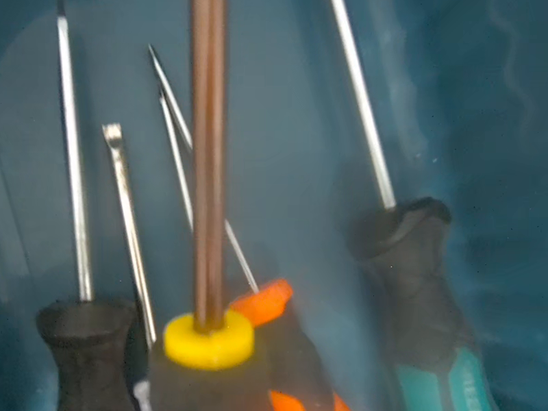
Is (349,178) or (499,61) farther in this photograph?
(349,178)

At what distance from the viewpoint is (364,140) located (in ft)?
0.493

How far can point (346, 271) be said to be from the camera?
149 millimetres

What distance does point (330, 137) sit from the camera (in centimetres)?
14.8

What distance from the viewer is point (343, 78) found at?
149 mm

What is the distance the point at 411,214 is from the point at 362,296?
3.3 cm

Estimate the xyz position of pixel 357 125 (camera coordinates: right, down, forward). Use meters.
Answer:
(0.024, -0.022, 0.150)

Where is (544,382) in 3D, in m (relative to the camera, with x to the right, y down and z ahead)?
(0.074, 0.047, 0.134)

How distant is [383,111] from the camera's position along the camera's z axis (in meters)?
0.152

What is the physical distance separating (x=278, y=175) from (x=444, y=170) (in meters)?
0.051

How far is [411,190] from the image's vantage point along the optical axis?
0.502 feet

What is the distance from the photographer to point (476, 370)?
128 millimetres

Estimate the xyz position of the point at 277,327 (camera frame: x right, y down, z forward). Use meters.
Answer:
(0.000, 0.032, 0.125)

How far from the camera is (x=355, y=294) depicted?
5.87 inches

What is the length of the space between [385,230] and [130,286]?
75 millimetres

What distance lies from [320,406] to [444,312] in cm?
4.1

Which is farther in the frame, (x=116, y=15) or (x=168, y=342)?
(x=116, y=15)

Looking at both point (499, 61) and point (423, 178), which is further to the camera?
point (423, 178)

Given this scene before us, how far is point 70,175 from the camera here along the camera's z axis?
0.128 m

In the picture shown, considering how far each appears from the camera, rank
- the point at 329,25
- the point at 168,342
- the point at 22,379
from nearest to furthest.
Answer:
the point at 168,342 → the point at 22,379 → the point at 329,25

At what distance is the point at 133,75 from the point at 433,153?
0.308 feet

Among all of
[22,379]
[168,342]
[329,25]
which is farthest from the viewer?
[329,25]
